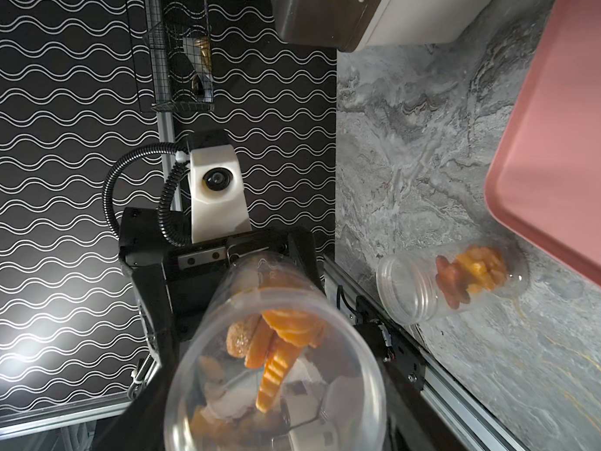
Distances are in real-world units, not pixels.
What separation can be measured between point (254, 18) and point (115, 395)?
921 millimetres

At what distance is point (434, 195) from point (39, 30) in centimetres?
77.1

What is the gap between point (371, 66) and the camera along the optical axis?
0.52 meters

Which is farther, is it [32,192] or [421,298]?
[32,192]

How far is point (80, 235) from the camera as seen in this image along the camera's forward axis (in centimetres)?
61.7

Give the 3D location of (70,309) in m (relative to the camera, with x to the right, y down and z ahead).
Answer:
(-0.534, 0.180, 0.645)

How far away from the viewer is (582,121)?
0.811 ft

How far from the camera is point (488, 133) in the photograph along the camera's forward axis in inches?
12.86

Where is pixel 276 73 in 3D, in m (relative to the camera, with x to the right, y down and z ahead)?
(-0.059, -0.339, 0.683)

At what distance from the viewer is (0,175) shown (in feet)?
1.79

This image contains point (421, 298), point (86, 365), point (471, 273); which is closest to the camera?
point (421, 298)

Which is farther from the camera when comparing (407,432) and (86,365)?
(86,365)

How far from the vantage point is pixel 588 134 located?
244 millimetres

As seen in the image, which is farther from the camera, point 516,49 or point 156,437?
point 516,49

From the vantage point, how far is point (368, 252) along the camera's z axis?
0.60 meters

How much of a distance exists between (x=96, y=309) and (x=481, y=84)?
0.82m

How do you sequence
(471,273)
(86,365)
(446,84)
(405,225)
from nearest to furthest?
(471,273) → (446,84) → (405,225) → (86,365)

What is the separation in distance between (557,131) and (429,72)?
183 millimetres

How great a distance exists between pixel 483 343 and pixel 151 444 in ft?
1.29

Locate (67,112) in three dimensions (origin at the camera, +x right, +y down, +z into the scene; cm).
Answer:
(-48.3, -21.8, 56.1)

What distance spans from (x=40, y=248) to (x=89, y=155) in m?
0.22

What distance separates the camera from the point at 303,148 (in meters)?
0.74

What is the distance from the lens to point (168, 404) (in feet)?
0.24
